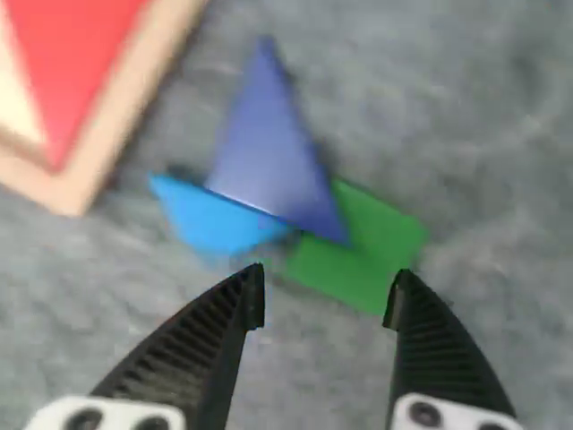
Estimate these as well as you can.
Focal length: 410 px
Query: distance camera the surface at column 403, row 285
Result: Its depth is about 112 mm.
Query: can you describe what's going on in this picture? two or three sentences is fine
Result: a few flat colored pieces are piled on a mottled gray surface, with a dark blue triangle lying over a green piece and a lighter blue one. part of a wooden tray with a red piece in it shows in the top left corner. two black gripper fingers reach in from the bottom.
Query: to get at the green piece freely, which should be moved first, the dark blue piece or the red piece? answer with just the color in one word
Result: blue
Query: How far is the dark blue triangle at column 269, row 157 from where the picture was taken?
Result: Around 122 mm.
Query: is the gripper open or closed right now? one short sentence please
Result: the gripper is open, with a gap between its two fingers.
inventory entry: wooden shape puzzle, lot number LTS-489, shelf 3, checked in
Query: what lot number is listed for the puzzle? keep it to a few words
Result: lot number LTS-489
